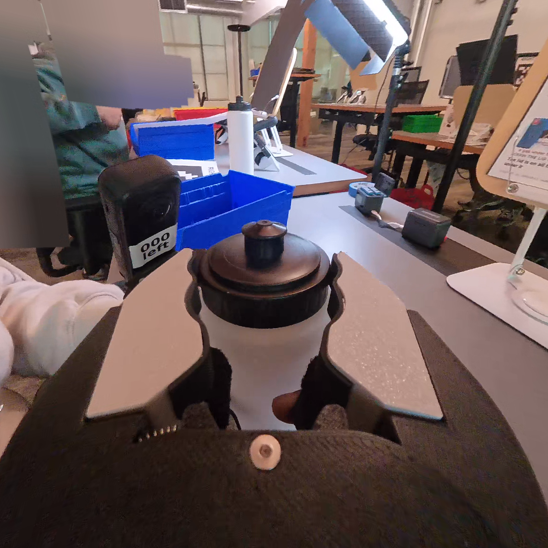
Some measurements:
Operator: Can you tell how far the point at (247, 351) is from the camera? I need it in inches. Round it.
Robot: 13
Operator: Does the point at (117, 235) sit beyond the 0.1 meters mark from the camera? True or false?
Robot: True.
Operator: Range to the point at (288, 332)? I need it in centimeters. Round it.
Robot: 34
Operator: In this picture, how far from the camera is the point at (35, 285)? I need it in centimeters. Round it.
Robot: 32
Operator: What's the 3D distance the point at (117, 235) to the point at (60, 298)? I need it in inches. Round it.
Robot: 7
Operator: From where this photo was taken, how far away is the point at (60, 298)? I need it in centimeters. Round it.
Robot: 28
